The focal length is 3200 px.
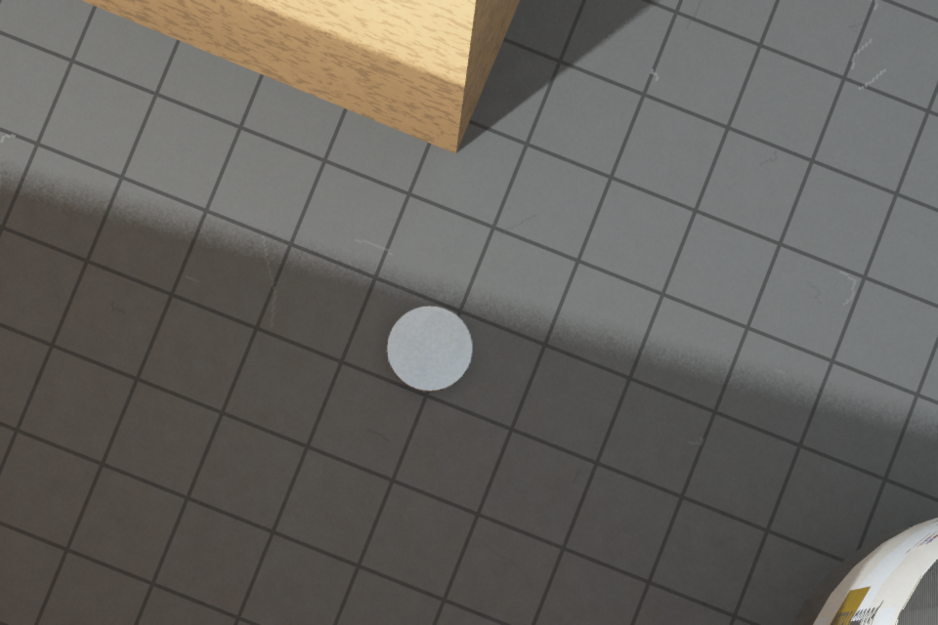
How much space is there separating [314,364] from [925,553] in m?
0.182

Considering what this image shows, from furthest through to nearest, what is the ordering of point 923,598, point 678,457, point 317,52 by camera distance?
1. point 678,457
2. point 317,52
3. point 923,598

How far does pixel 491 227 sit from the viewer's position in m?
0.716

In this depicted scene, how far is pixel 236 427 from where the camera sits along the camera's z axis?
710mm

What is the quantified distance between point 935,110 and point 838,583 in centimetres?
11.7

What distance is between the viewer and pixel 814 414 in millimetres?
713

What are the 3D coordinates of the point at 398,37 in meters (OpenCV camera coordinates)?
(-0.014, -0.053, 0.616)

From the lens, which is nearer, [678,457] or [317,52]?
[317,52]

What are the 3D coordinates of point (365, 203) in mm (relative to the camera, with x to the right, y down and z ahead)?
(-23, -24, 716)

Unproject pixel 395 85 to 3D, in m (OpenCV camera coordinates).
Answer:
(-0.015, -0.047, 0.667)

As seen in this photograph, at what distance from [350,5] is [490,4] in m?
0.027

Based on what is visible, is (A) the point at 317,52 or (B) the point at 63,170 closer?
(A) the point at 317,52

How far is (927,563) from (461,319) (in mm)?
178

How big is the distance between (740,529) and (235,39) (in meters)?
0.155

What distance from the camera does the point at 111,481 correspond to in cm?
70.8

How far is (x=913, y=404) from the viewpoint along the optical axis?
2.343ft

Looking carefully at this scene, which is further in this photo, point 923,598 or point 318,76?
point 318,76

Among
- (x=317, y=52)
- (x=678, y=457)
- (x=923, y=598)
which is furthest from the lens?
(x=678, y=457)

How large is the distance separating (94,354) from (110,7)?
7.7 centimetres

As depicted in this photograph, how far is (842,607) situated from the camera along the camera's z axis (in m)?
0.636

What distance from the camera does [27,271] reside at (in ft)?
2.338

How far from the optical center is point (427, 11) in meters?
0.582

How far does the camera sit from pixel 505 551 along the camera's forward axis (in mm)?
708
